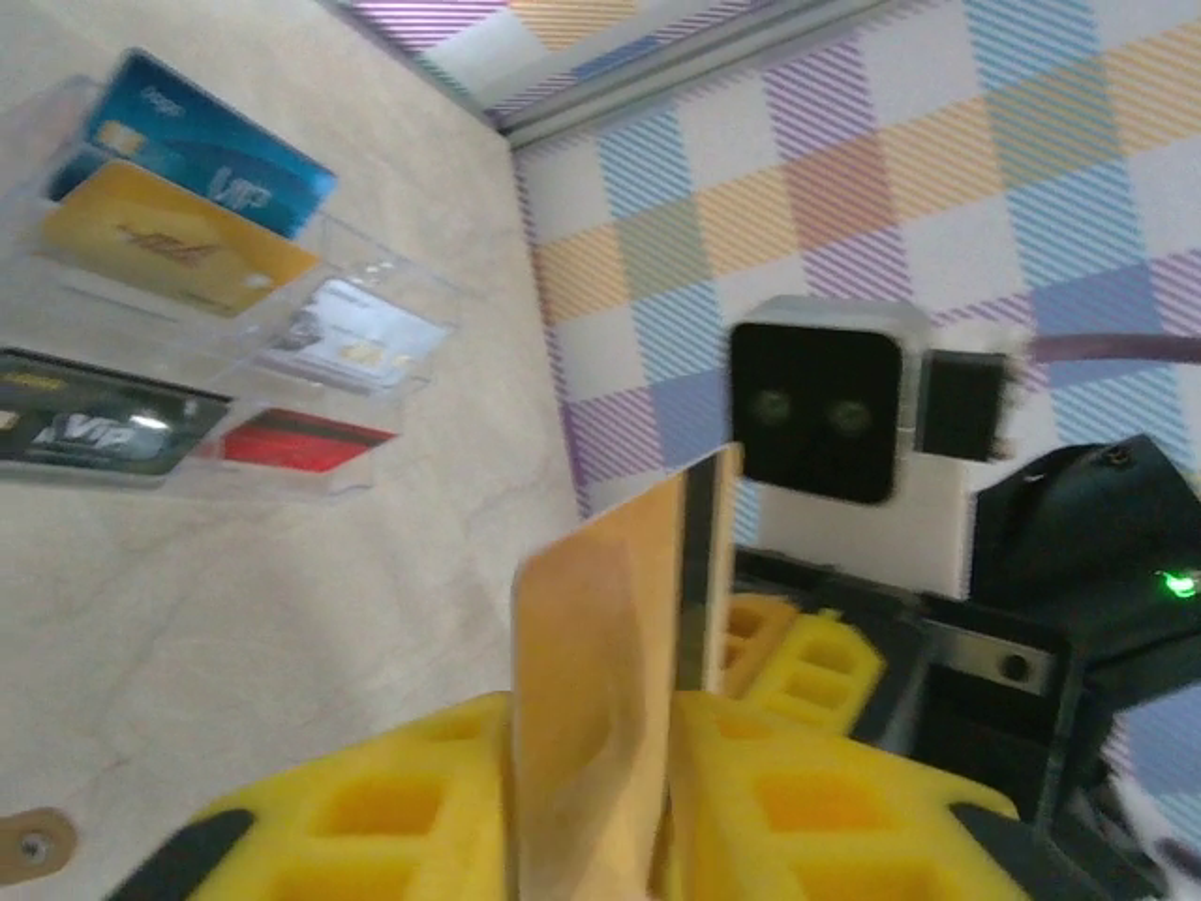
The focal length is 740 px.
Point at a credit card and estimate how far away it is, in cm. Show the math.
Location: (156, 121)
Edge pixels: (89, 119), (289, 237)
Size in the image = √((289 − 89)² + (237 − 119)²) = 232 px
Actual size ≈ 7.8 cm
Distance from the camera = focal length × actual size ÷ size in the image = 740 × 7.8 ÷ 232 = 24.9 cm
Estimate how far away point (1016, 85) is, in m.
0.63
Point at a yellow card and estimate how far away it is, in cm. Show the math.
Location: (132, 226)
Edge pixels: (66, 196), (269, 293)
Size in the image = √((269 − 66)² + (293 − 196)²) = 225 px
Actual size ≈ 7.8 cm
Distance from the camera = focal length × actual size ÷ size in the image = 740 × 7.8 ÷ 225 = 25.7 cm
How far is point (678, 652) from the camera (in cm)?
9.8
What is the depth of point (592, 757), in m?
0.09
